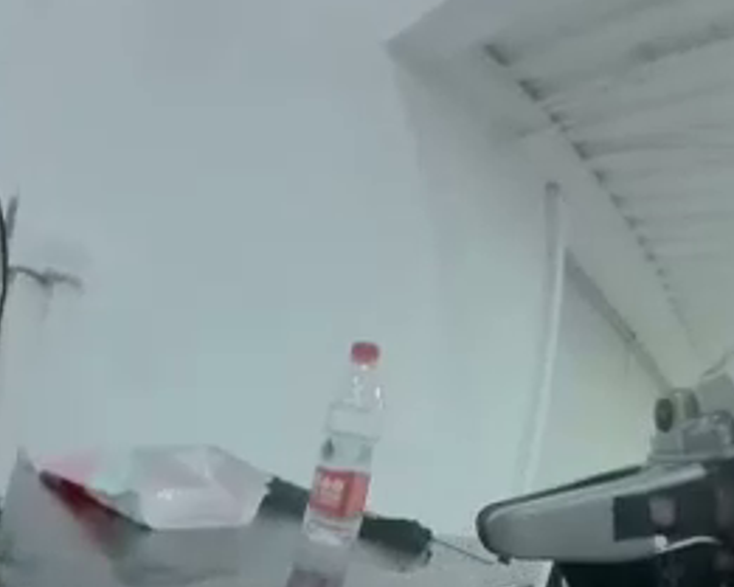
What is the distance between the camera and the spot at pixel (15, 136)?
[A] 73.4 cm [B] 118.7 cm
[A]
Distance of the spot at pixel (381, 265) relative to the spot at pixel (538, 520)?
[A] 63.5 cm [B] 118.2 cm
[B]
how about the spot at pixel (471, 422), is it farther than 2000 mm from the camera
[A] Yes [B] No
[B]
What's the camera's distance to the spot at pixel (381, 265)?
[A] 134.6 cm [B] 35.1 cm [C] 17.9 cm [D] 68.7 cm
[A]
